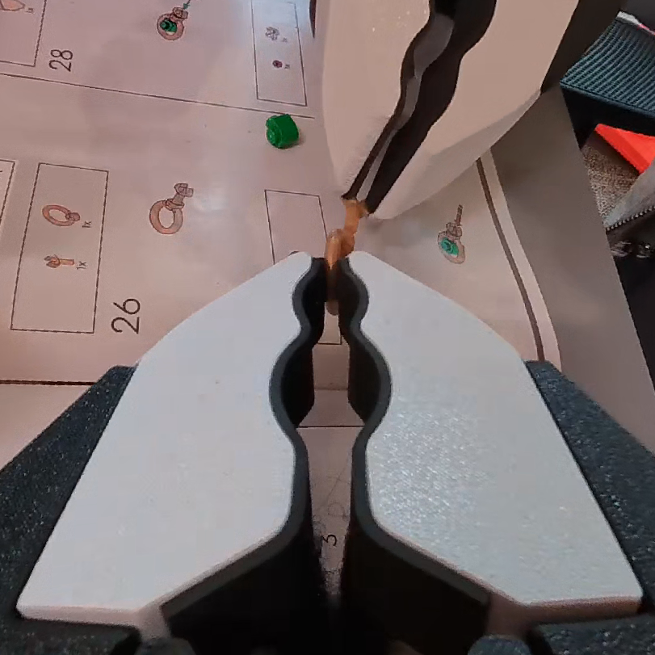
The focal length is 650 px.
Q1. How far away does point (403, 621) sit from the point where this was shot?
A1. It's 0.074 m away.

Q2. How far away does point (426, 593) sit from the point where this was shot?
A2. It's 0.069 m away.

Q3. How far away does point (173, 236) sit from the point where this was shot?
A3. It's 0.182 m away.

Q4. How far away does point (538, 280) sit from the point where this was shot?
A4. It's 0.212 m away.

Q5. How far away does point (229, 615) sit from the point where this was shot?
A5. It's 0.070 m away.

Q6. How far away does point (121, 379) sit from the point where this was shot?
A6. It's 0.094 m away.

